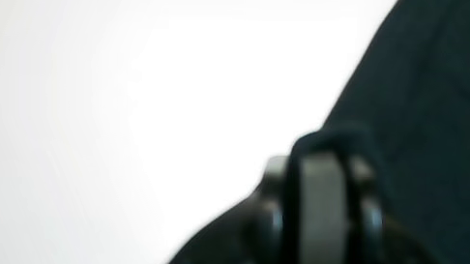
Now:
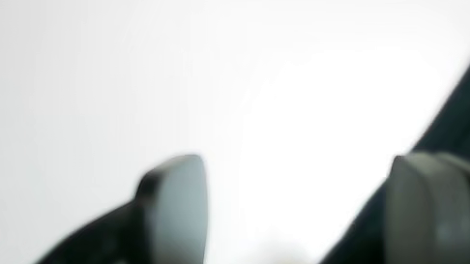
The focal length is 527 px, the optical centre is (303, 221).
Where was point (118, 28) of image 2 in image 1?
out of view
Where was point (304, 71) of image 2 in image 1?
[128, 202]
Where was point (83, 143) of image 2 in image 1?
out of view
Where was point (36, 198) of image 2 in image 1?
out of view
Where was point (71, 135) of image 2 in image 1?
out of view
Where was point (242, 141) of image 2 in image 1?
out of view
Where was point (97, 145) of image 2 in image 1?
out of view
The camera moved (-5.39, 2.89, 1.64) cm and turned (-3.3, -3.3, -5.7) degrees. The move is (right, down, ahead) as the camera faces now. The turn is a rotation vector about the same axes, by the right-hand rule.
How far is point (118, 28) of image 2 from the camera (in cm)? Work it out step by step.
In image 1: out of view, so can't triangulate
Depth by eye ≈ 18.2 cm
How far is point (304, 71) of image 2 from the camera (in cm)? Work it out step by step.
In image 1: (128, 202)
Lens distortion: small
With the camera's turn undone = (128, 202) rotated by (3.3, 3.3, 5.7) degrees = (165, 157)
Parallax in x = 165 - 304 = -139 px
Pixels from centre = 165 - 303 = -138 px
Depth = (focal length × move right - pixels from centre × move ahead) / parallax = (527 × (-5.39) - (-138) × 1.64) / (-139) = (-2840.53 - (-226.32)) / (-139) = -2614.21 / (-139) = 18.8 cm
